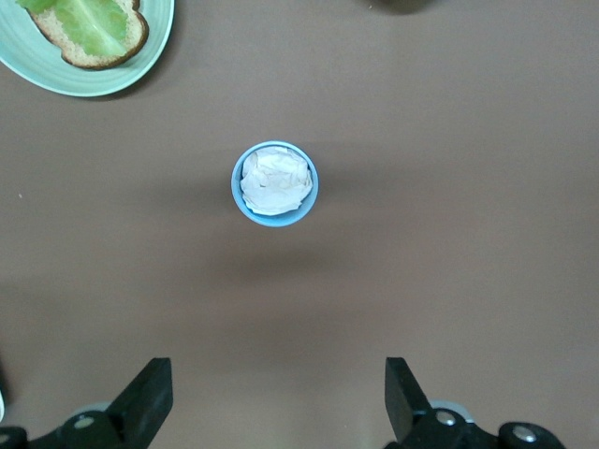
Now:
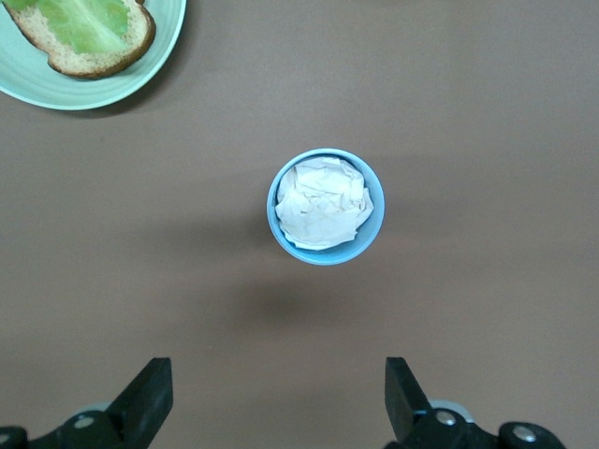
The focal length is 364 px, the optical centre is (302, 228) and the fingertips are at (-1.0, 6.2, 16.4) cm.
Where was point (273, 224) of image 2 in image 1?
[237, 195]
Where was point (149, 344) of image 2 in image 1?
[143, 284]
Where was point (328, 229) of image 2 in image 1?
[280, 200]
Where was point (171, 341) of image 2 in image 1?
[161, 283]
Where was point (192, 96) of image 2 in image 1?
[178, 87]
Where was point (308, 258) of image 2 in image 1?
[262, 221]
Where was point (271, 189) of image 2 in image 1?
[235, 168]
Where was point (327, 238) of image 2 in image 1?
[278, 206]
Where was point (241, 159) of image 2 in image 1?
[217, 140]
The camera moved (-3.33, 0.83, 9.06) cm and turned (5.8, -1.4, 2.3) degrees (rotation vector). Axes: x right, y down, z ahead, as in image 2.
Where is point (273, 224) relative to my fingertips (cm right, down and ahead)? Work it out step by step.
Match in image 1: (237, 195)
Lens distortion: small
Without the rotation = (237, 195) rotated by (-5.8, 1.4, -2.3) degrees = (246, 234)
Shift in x = 246 - 273 = -27 px
Pixels from centre = 246 - 302 = -56 px
Depth = (focal length * move right - pixels from centre * move ahead) / shift = (364 * (-3.33) - (-56) * 9.06) / (-27) = (-1212.12 - (-507.36)) / (-27) = -704.76 / (-27) = 26.1 cm
Right of the camera = (x - centre x) * depth / focal length = (273 - 302) * 26.1 / 364 = -2.1 cm
Down from the camera = (y - centre y) * depth / focal length = (224 - 228) * 26.1 / 364 = -0.3 cm
Offset = (right, down, depth) - fingertips = (-2.1, -0.3, 26.1) - (-1.0, 6.2, 16.4) = (-1.1, -6.5, 9.7) cm
Would closing now pinch that exact spot? no
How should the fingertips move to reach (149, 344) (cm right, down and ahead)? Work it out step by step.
Match in image 1: (143, 284)
Lens distortion: small
Without the rotation = (143, 284) rotated by (-5.8, 1.4, -2.3) degrees = (153, 328)
Shift in y = 328 - 344 = -16 px
Pixels from centre = 328 - 228 = 100 px
Depth = (focal length * move down - pixels from centre * move ahead) / shift = (364 * 0.83 - 100 * 9.06) / (-16) = (302.12 - 906) / (-16) = -603.88 / (-16) = 37.7 cm
Right of the camera: about -16.1 cm
Down from the camera: about 12.2 cm
Offset = (right, down, depth) - fingertips = (-16.1, 12.2, 37.7) - (-1.0, 6.2, 16.4) = (-15.1, 6.0, 21.3) cm
Would closing now pinch that exact spot? no
